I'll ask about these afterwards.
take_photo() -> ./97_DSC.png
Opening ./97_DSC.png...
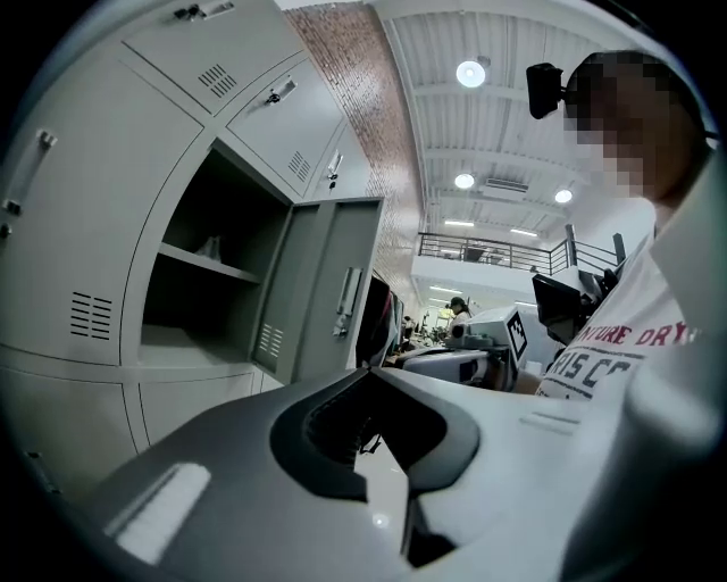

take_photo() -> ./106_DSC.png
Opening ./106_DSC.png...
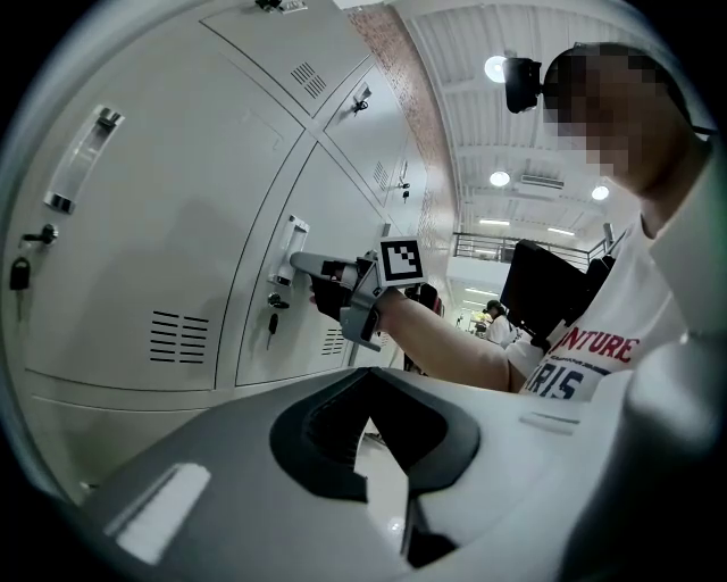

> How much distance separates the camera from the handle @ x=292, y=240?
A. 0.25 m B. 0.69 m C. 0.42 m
A. 0.25 m
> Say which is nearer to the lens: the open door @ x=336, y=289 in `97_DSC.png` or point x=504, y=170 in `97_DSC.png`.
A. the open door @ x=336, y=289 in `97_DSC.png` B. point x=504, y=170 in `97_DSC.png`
A. the open door @ x=336, y=289 in `97_DSC.png`
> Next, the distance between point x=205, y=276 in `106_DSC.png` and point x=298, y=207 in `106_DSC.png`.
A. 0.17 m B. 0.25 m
A. 0.17 m
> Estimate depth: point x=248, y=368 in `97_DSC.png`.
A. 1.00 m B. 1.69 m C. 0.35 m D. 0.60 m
C. 0.35 m
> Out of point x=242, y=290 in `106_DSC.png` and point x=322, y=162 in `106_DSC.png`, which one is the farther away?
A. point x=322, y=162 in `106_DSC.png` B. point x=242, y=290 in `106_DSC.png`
A. point x=322, y=162 in `106_DSC.png`
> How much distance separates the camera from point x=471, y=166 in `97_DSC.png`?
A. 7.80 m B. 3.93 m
B. 3.93 m
